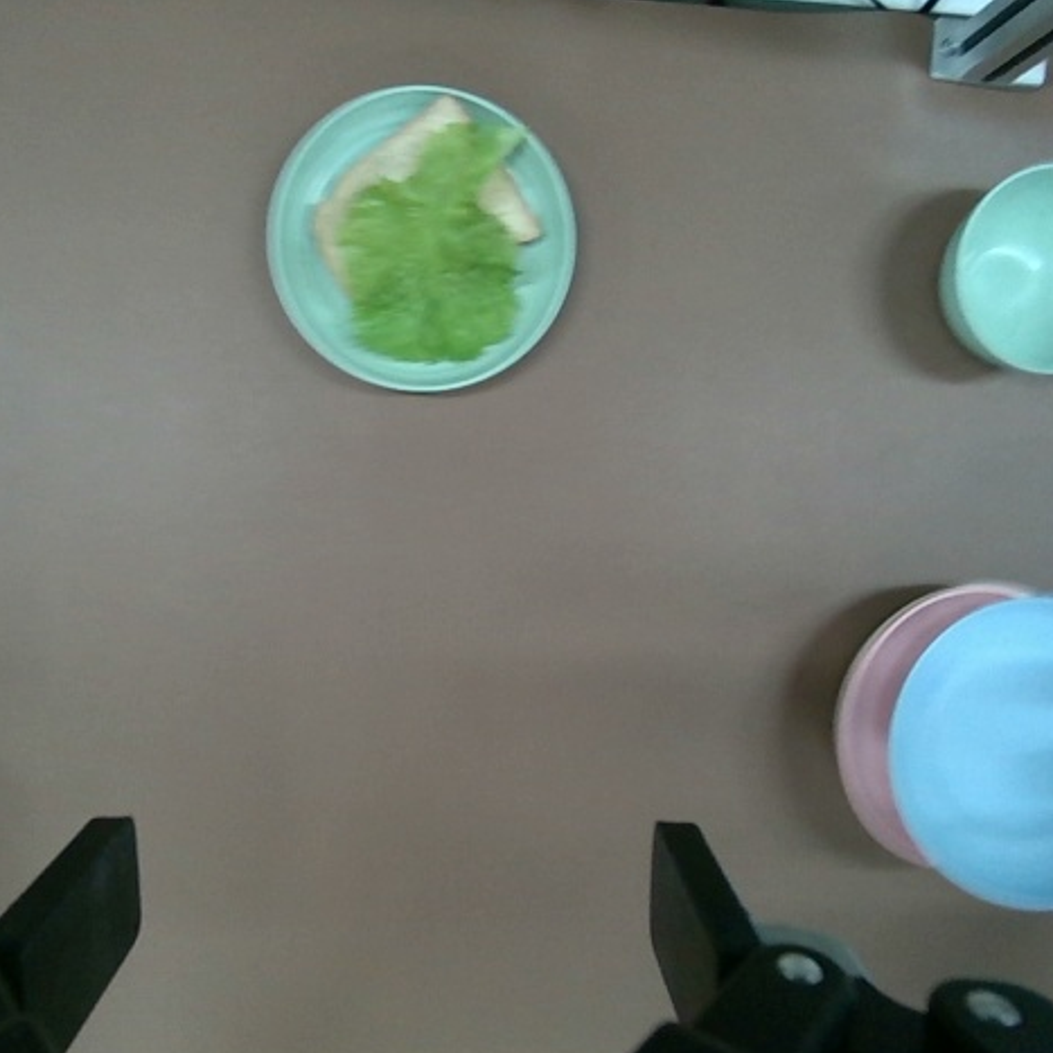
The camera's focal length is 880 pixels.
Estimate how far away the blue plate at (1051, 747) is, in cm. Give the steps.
True span ~ 18.1 cm
Edges: (1024, 600), (1024, 909)
Apparent span = 909 - 600 = 309 px
Distance from the camera = focal length * true span / apparent span = 880 * 18.1 / 309 = 51.5 cm
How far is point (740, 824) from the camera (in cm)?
63.1
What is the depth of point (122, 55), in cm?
58.2
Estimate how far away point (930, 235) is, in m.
0.611
